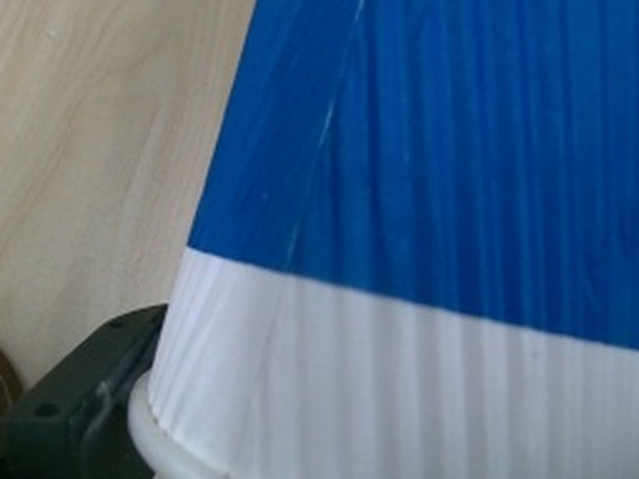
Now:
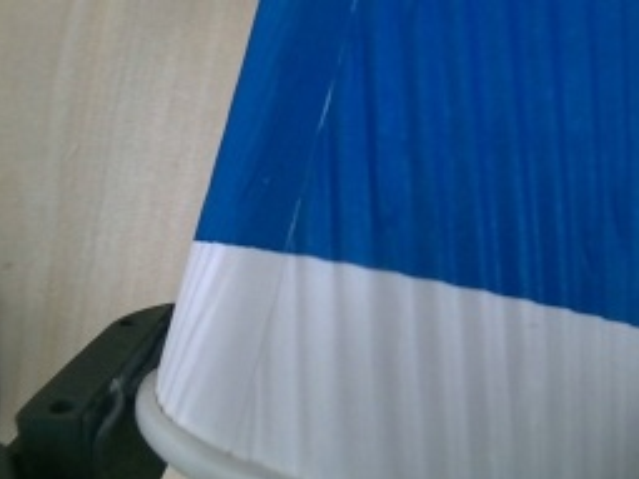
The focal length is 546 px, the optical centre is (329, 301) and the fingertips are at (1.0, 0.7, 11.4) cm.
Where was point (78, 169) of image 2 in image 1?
[140, 273]
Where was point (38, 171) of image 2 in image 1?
[105, 275]
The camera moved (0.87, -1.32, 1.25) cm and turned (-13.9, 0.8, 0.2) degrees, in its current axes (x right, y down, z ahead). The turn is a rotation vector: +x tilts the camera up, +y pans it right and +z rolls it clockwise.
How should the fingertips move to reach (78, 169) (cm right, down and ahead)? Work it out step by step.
Match in image 1: (140, 273)
Lens distortion: small
Corrected for the turn = (140, 273) rotated by (13.9, -0.8, -0.2) degrees = (123, 136)
Disparity in x = 123 − 78 = 45 px
Pixels from centre = 123 − 329 = -206 px
Depth = (focal length × move right − pixels from centre × move ahead) ÷ disparity = (546 × 0.87 − (-206) × 1.25) ÷ 45 = (475.02 − (-257.5)) ÷ 45 = 732.52 ÷ 45 = 16.3 cm
Right of the camera = (x − centre x) × depth ÷ focal length = (78 − 329) × 16.3 ÷ 546 = -7.5 cm
Down from the camera = (y − centre y) × depth ÷ focal length = (169 − 301) × 16.3 ÷ 546 = -3.9 cm
Offset = (right, down, depth) − fingertips = (-7.5, -3.9, 16.3) − (1.0, 0.7, 11.4) = (-8.5, -4.6, 4.9) cm
Would the fingertips close on that exact spot? no
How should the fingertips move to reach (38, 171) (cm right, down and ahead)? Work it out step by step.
Match in image 1: (105, 275)
Lens distortion: small
Corrected for the turn = (105, 275) rotated by (13.9, -0.8, -0.2) degrees = (86, 138)
Disparity in x = 86 − 38 = 48 px
Pixels from centre = 86 − 329 = -243 px
Depth = (focal length × move right − pixels from centre × move ahead) ÷ disparity = (546 × 0.87 − (-243) × 1.25) ÷ 48 = (475.02 − (-303.75)) ÷ 48 = 778.77 ÷ 48 = 16.2 cm
Right of the camera = (x − centre x) × depth ÷ focal length = (38 − 329) × 16.2 ÷ 546 = -8.6 cm
Down from the camera = (y − centre y) × depth ÷ focal length = (171 − 301) × 16.2 ÷ 546 = -3.9 cm
Offset = (right, down, depth) − fingertips = (-8.6, -3.9, 16.2) − (1.0, 0.7, 11.4) = (-9.6, -4.6, 4.8) cm
Would the fingertips close on that exact spot? no
